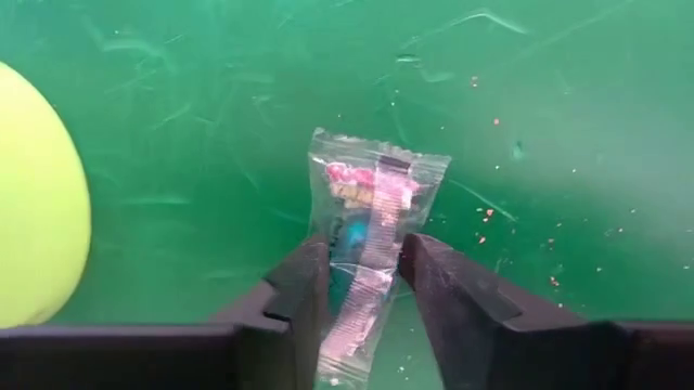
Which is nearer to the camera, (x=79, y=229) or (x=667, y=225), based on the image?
(x=667, y=225)

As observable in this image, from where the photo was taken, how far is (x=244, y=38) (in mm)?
102

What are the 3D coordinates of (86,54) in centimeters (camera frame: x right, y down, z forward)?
(-8.3, -4.4, 11.1)

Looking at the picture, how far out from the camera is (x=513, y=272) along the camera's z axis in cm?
9.8

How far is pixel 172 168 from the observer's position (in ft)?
0.37

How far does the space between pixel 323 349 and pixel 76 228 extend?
0.09m

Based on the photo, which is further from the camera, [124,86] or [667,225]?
[124,86]

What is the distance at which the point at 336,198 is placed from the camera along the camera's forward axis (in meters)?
0.10

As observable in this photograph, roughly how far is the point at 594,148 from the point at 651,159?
0.045ft

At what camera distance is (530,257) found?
0.10 meters

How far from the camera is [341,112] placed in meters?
0.10

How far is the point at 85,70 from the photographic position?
11.2 centimetres

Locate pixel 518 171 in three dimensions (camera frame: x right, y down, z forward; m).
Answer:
(0.047, -0.006, 0.095)

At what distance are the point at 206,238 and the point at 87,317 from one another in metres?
0.06

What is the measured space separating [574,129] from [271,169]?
0.08 m

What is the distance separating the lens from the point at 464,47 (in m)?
0.09
